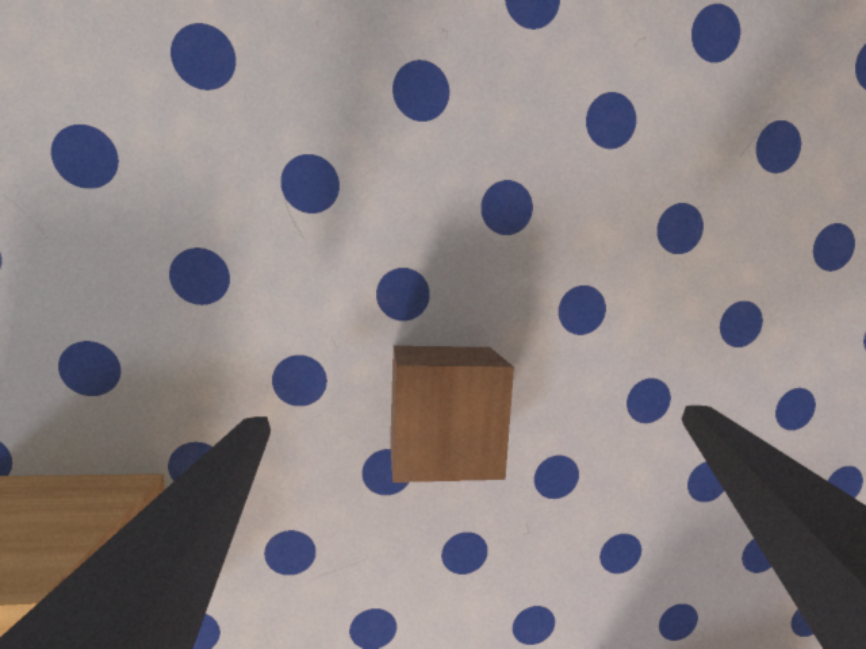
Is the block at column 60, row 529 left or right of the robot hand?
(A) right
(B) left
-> B
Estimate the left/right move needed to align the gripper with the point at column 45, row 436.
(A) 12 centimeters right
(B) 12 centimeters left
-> B
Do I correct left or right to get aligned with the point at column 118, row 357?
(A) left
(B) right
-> A
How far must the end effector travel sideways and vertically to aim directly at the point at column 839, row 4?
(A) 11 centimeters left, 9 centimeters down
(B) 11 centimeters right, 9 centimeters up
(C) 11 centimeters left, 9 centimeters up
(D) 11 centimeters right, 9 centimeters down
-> B
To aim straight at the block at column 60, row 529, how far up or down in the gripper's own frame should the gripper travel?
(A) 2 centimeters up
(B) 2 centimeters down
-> B
